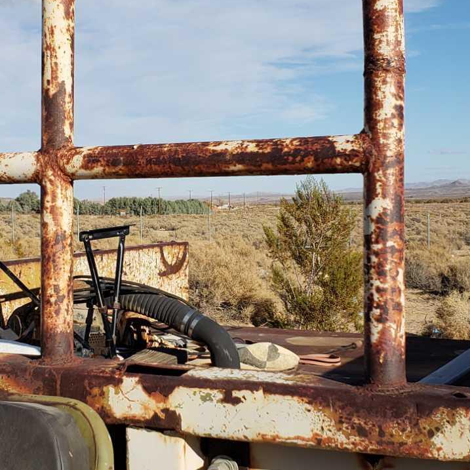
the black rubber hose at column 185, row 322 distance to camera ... 2.19 m.
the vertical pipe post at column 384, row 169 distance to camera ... 1.24 m.
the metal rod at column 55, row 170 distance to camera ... 1.45 m.
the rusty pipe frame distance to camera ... 1.39 m.
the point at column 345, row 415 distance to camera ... 1.23 m.
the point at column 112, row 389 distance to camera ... 1.38 m.
